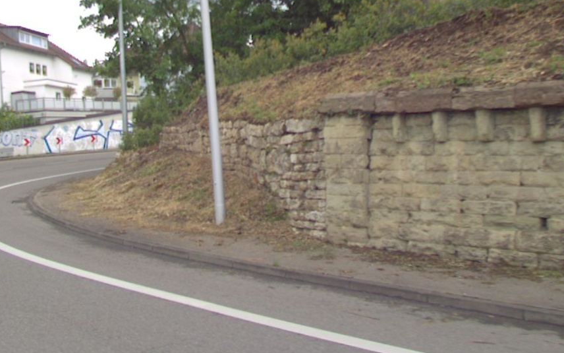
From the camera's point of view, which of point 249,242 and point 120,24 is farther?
point 120,24

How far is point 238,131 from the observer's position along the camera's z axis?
1415cm

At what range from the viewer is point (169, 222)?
1321 cm

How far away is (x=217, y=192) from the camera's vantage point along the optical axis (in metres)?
14.0

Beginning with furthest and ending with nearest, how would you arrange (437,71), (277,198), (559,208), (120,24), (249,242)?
(120,24) → (277,198) → (249,242) → (437,71) → (559,208)

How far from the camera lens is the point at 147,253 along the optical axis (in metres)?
10.7

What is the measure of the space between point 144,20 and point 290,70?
14.6 meters

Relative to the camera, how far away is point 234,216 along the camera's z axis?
12.3 meters

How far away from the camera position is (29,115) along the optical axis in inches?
2029

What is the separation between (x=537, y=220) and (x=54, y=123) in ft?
161

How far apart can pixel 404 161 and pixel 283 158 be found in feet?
8.65

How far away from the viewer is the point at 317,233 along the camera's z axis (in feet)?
34.5

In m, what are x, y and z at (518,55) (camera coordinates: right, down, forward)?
(3.29, -1.67, 9.67)

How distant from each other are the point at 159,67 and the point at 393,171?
21339 millimetres

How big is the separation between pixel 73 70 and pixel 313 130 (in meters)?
54.3

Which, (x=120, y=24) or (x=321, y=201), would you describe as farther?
(x=120, y=24)

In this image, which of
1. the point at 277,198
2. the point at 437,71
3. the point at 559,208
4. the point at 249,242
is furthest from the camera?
the point at 277,198

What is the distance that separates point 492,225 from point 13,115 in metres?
51.4

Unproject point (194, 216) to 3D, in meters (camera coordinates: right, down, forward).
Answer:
(-1.77, 0.77, 12.97)

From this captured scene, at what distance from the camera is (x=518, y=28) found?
37.1ft

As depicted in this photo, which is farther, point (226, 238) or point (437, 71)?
point (226, 238)

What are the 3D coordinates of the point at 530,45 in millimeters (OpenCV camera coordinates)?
(3597, -1868, 10091)

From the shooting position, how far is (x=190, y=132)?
59.2 ft
